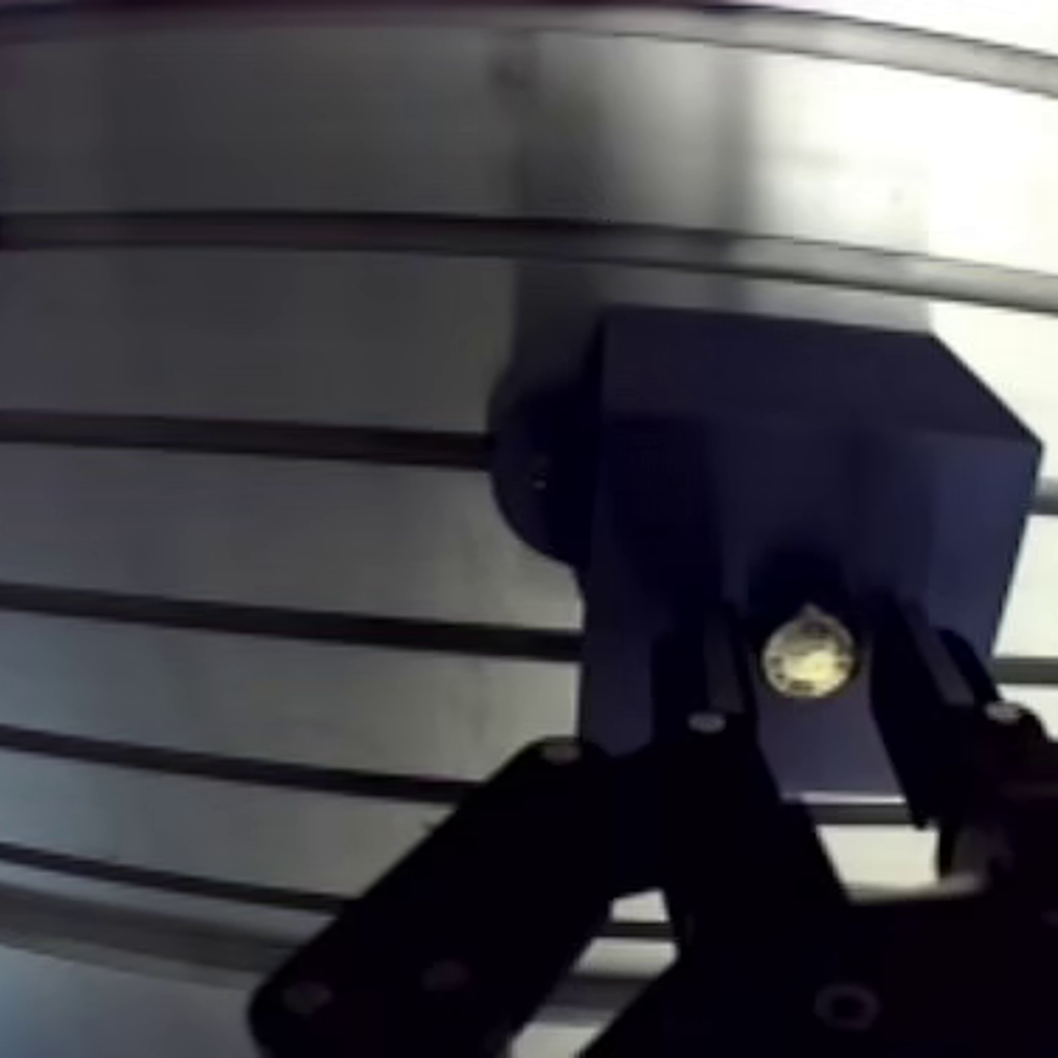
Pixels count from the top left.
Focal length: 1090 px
Is the bolt small enough across to fit between gripper fingers set to 3 cm?
Options: No | Yes
Yes
Which direction on screen, down or up, brings the blue block at (x=797, y=479) to the bolt?
Options: down | up
down
Which way, right or left, should the bolt be shifted to be centred horizontally in the image?
Options: right | left
left
To sit in the horizontal centre of the image, should the blue block at (x=797, y=479) move right or left?
Options: right | left
left
